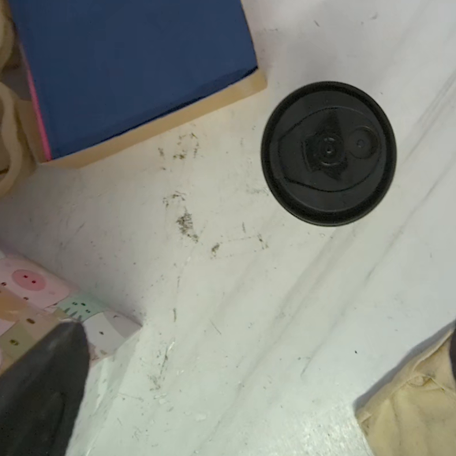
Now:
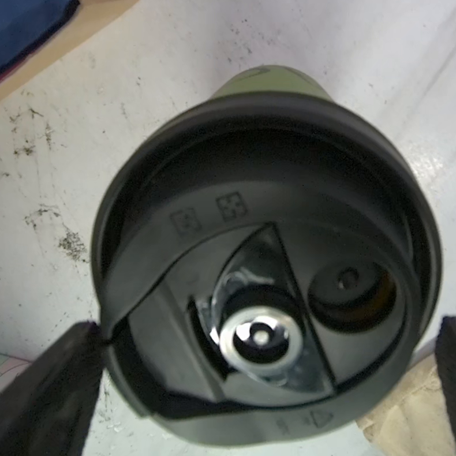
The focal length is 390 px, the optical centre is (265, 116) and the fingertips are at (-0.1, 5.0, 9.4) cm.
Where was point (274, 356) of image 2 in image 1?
[334, 158]
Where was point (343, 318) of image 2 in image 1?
[358, 155]
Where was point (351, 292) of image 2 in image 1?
[362, 148]
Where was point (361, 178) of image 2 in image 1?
[372, 113]
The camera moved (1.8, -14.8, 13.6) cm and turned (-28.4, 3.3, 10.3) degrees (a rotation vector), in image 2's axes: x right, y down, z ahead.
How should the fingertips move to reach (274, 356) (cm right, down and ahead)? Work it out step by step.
Same point in image 1: (334, 158)
Lens distortion: small
With the camera's turn undone = (334, 158) rotated by (28.4, -3.3, -10.3) degrees = (304, -55)
Shift in y = -55 − 356 = -411 px
Pixels from centre = -55 − 116 = -171 px
Depth = (focal length × move down − pixels from centre × move ahead) ÷ shift = (390 × (-14.8) − (-171) × 13.6) ÷ (-411) = (-5772 − (-2325.6)) ÷ (-411) = -3446.4 ÷ (-411) = 8.4 cm
Right of the camera ≈ 0.2 cm
Down from the camera ≈ 4.8 cm
From the fingertips = (right, down, depth) − fingertips = (0.2, 4.8, 8.4) − (-0.1, 5.0, 9.4) = (0.3, -0.2, -1.0) cm
Between the fingers? yes
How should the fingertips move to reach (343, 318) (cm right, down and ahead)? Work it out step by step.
Same point in image 1: (358, 155)
Lens distortion: small
With the camera's turn undone = (358, 155) rotated by (28.4, -3.3, -10.3) degrees = (329, -63)
Shift in y = -63 − 318 = -381 px
Pixels from centre = -63 − 116 = -179 px
Depth = (focal length × move down − pixels from centre × move ahead) ÷ shift = (390 × (-14.8) − (-179) × 13.6) ÷ (-381) = (-5772 − (-2434.4)) ÷ (-381) = -3337.6 ÷ (-381) = 8.8 cm
Right of the camera ≈ 1.8 cm
Down from the camera ≈ 4.3 cm
From the fingertips = (right, down, depth) − fingertips = (1.8, 4.3, 8.8) − (-0.1, 5.0, 9.4) = (1.9, -0.7, -0.6) cm
Between the fingers? maybe
